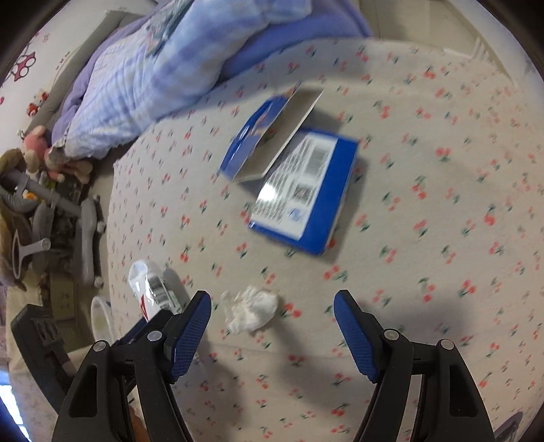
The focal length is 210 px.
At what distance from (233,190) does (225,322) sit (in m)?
0.127

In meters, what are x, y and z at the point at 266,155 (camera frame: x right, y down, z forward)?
(-0.005, -0.062, 0.147)

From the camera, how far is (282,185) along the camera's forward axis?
0.148 meters

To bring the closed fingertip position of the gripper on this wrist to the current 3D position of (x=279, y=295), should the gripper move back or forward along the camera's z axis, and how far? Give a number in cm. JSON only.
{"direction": "forward", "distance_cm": 4.0}

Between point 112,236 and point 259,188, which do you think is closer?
point 259,188

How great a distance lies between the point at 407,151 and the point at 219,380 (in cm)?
28.7

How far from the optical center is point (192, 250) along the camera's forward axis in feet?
0.692

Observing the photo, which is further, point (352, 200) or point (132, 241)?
point (132, 241)

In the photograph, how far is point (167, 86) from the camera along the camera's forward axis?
0.620ft

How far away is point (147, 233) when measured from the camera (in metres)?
0.248

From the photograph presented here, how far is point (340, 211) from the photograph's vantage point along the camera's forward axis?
0.521ft

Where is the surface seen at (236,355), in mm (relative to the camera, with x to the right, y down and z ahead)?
(-35, 111, 177)

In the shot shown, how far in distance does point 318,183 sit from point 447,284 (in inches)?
5.15

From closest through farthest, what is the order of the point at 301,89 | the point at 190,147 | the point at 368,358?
the point at 368,358 < the point at 301,89 < the point at 190,147

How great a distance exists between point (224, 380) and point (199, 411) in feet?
0.292

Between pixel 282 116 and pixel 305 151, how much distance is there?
3.4cm

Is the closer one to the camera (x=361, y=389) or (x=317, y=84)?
(x=361, y=389)

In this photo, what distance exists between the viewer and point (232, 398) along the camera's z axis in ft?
0.575

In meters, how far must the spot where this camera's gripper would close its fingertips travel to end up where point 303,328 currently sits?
0.052

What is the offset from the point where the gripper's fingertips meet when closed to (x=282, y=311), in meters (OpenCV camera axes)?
(0.006, 0.024, 0.037)

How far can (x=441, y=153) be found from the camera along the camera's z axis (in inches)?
4.95

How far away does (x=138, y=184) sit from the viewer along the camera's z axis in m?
0.274

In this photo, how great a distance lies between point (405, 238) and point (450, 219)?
45 millimetres

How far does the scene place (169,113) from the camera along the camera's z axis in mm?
265

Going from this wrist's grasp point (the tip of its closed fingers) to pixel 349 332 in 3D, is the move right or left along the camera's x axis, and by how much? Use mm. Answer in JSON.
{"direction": "right", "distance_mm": 36}

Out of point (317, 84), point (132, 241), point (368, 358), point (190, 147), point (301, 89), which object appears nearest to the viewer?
point (368, 358)

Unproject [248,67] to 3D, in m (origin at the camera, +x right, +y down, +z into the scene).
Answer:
(-0.032, -0.221, 0.201)
